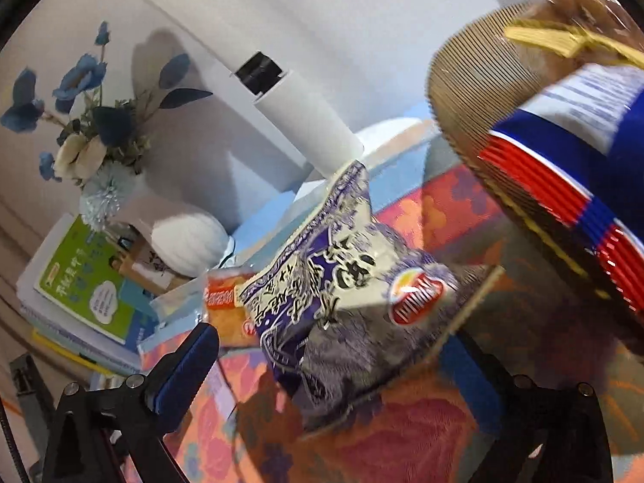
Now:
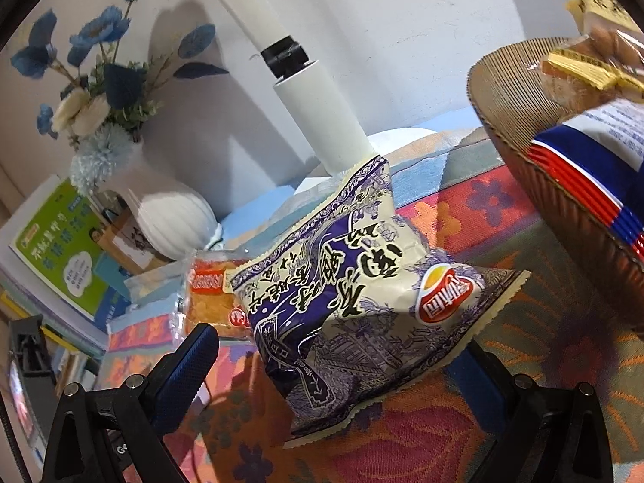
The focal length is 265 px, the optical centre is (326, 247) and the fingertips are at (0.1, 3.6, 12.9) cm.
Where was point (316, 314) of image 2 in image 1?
[305, 324]
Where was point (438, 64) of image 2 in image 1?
[415, 48]
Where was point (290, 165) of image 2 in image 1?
[289, 171]
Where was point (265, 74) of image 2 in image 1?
[245, 91]
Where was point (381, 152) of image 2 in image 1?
[369, 148]
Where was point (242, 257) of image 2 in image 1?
[249, 271]
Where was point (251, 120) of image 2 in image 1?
[243, 134]
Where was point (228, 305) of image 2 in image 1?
[241, 317]
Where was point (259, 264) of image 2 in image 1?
[263, 278]
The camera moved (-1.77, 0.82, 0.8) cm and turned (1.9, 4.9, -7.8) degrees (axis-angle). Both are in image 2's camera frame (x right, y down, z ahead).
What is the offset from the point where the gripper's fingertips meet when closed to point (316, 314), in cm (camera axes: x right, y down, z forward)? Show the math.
In image 1: (305, 324)
Lens distortion: small
Corrected for the turn = (305, 324) rotated by (-1.9, -4.9, 7.8) degrees = (271, 329)
Parallax in x = 271 - 316 = -45 px
Pixels from centre = 271 - 326 = -55 px
Depth = (focal length * move right - pixels from centre * move ahead) / parallax = (265 * (-1.77) - (-55) * 0.8) / (-45) = (-469.05 - (-44)) / (-45) = -425.05 / (-45) = 9.4 cm
Right of the camera = (x - centre x) * depth / focal length = (316 - 326) * 9.4 / 265 = -0.4 cm
Down from the camera = (y - centre y) * depth / focal length = (314 - 247) * 9.4 / 265 = 2.4 cm
Offset = (right, down, depth) - fingertips = (-0.4, 2.4, 9.4) - (0.1, 3.6, 12.9) = (-0.5, -1.2, -3.5) cm
Would closing now pinch that exact spot? no
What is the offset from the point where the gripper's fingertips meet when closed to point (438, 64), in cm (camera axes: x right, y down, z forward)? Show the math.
In image 1: (415, 48)
Lens distortion: significant, but it mostly cancels in the depth
Corrected for the turn = (415, 48) rotated by (-1.9, -4.9, 7.8) degrees = (413, 78)
Parallax in x = 413 - 438 = -25 px
Pixels from centre = 413 - 326 = 87 px
Depth = (focal length * move right - pixels from centre * move ahead) / parallax = (265 * (-1.77) - 87 * 0.8) / (-25) = (-469.05 - 69.6) / (-25) = -538.65 / (-25) = 21.5 cm
Right of the camera: about 12.0 cm
Down from the camera: about -19.7 cm
Offset = (right, down, depth) - fingertips = (12.0, -19.7, 21.5) - (0.1, 3.6, 12.9) = (11.9, -23.3, 8.6) cm
Would closing now pinch that exact spot? no
